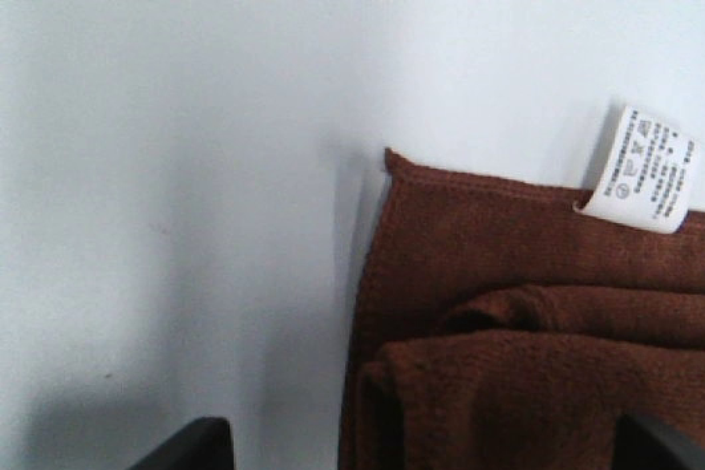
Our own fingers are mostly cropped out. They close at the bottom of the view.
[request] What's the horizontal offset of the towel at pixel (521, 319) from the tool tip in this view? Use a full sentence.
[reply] Centering the tool tip on the towel calls for a sideways translation of 2.4 cm right.
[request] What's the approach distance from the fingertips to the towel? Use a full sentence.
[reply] Moving straight along its axis, the tool tip reaches the level of the towel after 4.0 cm.
